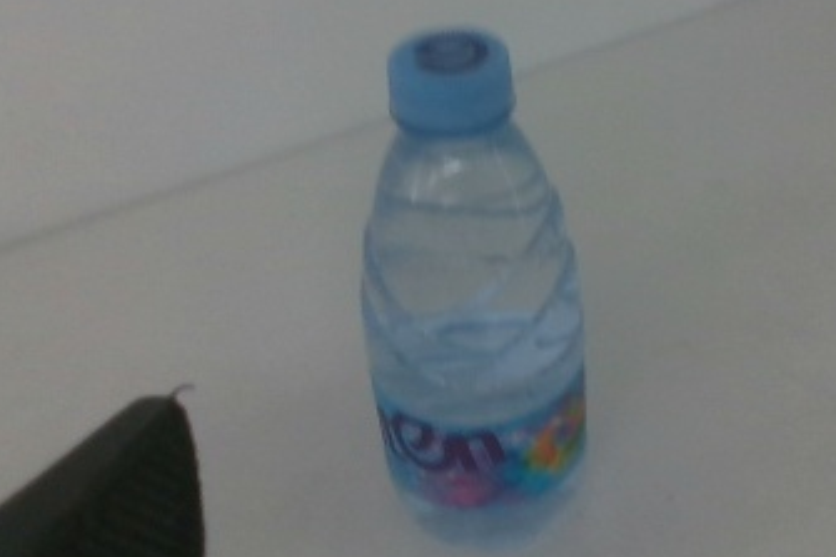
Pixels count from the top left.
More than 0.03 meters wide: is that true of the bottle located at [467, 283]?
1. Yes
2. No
1.
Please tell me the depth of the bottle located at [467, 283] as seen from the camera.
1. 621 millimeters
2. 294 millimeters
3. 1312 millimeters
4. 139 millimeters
2.
